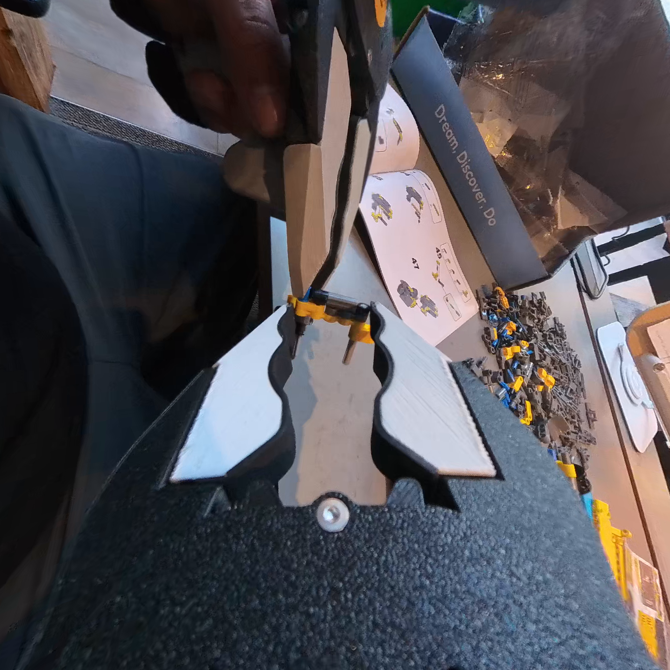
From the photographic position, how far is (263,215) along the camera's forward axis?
21.7cm

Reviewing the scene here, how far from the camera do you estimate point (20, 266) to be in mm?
162

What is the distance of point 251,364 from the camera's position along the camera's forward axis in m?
0.094

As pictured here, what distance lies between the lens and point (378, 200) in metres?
0.260

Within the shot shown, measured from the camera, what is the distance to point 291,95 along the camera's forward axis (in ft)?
0.351

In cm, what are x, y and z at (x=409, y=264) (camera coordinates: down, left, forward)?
(-7.0, -7.4, 28.0)

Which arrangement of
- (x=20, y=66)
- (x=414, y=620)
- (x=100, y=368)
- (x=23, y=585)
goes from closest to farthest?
1. (x=414, y=620)
2. (x=23, y=585)
3. (x=100, y=368)
4. (x=20, y=66)

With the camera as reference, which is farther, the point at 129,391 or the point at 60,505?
the point at 129,391

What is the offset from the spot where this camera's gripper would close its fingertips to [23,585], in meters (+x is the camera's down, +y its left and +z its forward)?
(0.161, 0.183, 0.013)

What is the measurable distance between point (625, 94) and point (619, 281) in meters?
1.883

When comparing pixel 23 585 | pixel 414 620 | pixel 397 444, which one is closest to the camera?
pixel 414 620

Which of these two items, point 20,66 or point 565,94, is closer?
point 565,94

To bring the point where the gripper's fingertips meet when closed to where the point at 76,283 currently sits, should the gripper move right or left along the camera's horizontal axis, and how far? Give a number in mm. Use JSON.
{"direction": "left", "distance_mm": 212}

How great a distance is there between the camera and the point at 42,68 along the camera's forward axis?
0.692 metres

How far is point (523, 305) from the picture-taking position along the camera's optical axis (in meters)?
0.378

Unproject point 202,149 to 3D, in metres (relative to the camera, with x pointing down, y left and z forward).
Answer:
(-0.609, 0.436, 0.924)

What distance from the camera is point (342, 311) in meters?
0.148

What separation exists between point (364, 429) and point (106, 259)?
10.66 inches

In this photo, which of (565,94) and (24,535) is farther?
(565,94)

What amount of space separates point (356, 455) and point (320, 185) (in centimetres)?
17.6

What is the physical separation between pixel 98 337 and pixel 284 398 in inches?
9.36

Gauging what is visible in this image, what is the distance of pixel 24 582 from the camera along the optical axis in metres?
0.166

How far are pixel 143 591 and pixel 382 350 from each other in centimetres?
8.3

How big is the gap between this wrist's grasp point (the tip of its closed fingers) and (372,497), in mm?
145

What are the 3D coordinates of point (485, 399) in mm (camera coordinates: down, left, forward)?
(19, -44, 82)

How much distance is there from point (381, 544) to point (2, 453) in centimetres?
18.8

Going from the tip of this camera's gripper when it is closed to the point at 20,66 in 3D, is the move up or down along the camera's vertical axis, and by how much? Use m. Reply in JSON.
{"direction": "up", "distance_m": 0.567}
